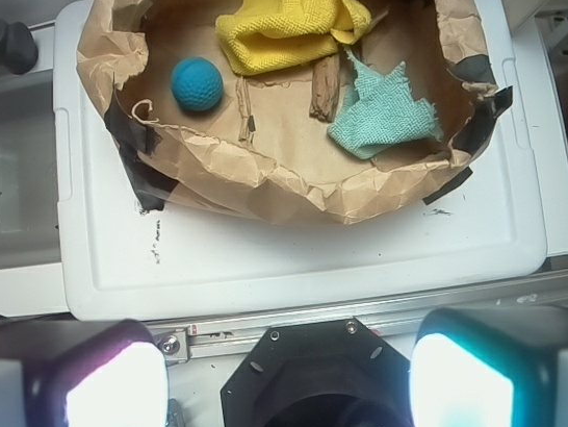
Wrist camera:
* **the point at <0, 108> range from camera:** 0.325 m.
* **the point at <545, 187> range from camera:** 0.293 m.
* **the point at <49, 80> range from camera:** 0.324 m.
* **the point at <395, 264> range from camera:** 0.287 m.
